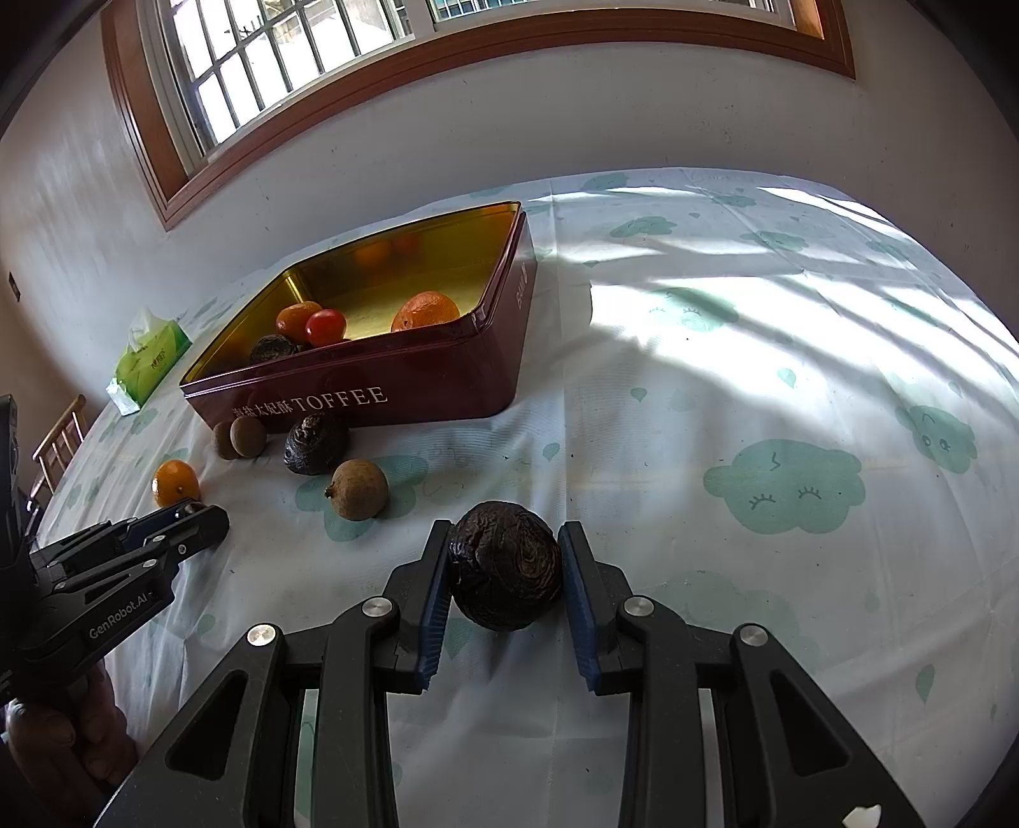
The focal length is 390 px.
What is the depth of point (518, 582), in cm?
9.7
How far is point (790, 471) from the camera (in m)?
0.121
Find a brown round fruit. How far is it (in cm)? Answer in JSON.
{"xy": [358, 490], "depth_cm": 14.4}
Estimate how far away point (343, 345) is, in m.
0.159
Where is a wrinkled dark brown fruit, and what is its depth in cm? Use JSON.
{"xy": [274, 346], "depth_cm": 24.7}
